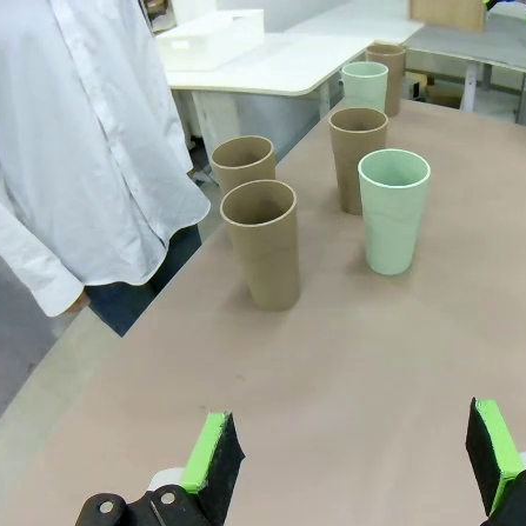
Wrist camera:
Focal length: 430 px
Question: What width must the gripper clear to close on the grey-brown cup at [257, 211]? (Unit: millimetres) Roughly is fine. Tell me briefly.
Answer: roughly 75 mm

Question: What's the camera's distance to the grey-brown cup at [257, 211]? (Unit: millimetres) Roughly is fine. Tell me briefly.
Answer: 523 mm.

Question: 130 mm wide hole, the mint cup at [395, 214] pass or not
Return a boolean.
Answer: true

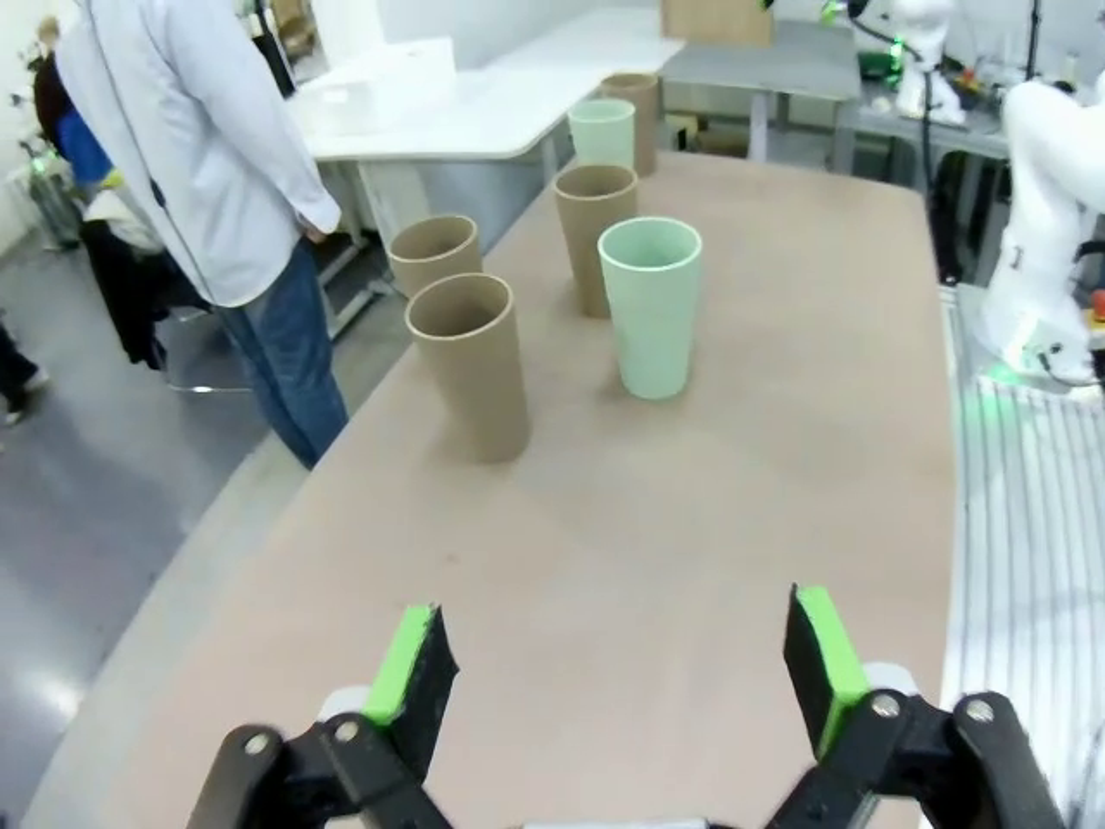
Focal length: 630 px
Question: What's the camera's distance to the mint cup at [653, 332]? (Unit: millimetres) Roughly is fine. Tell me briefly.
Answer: 546 mm.

